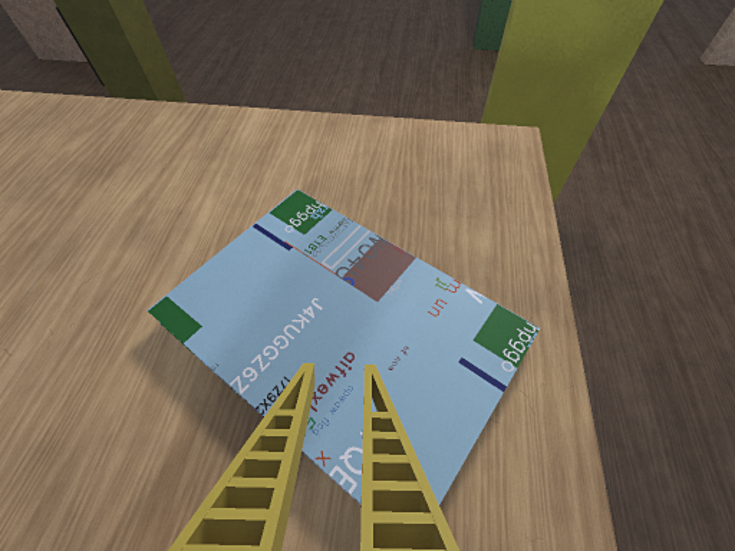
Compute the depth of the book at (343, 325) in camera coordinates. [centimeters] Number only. 22.9
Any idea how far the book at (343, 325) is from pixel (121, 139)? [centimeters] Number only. 30.2
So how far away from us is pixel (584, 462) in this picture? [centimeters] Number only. 20.1
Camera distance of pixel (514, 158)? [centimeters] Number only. 33.9
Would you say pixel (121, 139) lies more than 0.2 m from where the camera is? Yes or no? yes
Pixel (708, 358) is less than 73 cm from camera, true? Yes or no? no
